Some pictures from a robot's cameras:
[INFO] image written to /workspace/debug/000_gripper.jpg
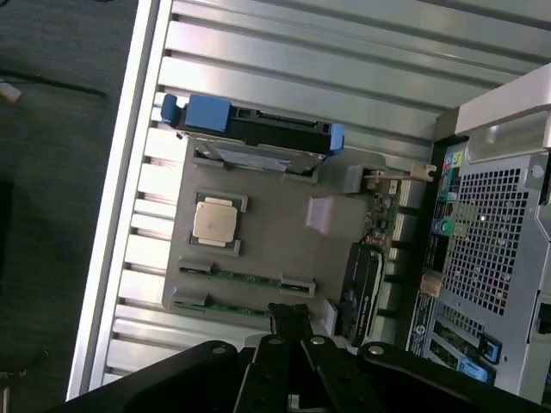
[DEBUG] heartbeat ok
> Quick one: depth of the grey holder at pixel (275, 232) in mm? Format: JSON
{"result_mm": 370}
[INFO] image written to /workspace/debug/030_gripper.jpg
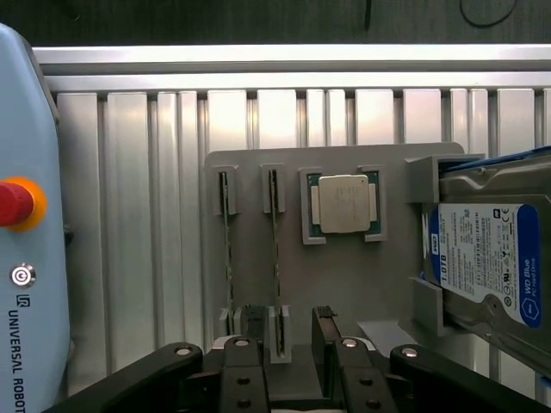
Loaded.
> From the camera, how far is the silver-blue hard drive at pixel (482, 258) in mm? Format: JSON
{"result_mm": 193}
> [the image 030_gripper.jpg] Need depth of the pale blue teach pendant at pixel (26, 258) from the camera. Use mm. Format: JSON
{"result_mm": 234}
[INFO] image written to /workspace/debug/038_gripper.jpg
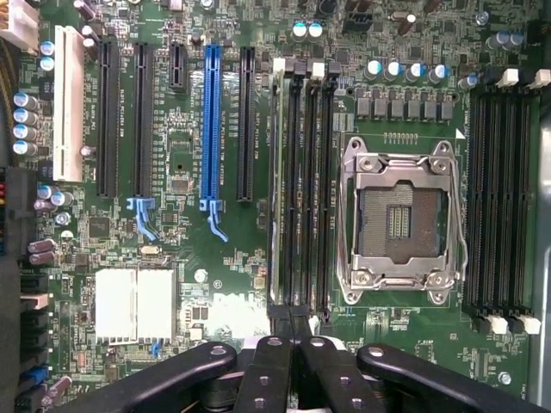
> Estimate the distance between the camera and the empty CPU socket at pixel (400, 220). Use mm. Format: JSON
{"result_mm": 209}
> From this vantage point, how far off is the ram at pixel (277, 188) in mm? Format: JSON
{"result_mm": 205}
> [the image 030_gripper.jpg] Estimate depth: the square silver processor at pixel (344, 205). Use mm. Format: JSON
{"result_mm": 254}
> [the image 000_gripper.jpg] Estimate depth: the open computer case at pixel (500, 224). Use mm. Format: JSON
{"result_mm": 263}
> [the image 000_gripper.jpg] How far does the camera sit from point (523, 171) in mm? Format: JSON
{"result_mm": 249}
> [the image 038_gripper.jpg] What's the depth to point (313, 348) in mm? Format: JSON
{"result_mm": 106}
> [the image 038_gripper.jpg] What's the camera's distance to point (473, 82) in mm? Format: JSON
{"result_mm": 205}
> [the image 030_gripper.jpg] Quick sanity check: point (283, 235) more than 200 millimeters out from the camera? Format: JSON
{"result": true}
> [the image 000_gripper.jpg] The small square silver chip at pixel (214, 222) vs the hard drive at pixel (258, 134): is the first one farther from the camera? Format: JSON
{"result": true}
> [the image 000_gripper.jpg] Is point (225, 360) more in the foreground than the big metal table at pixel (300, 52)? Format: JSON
{"result": true}
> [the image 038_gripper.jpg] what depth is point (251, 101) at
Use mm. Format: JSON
{"result_mm": 202}
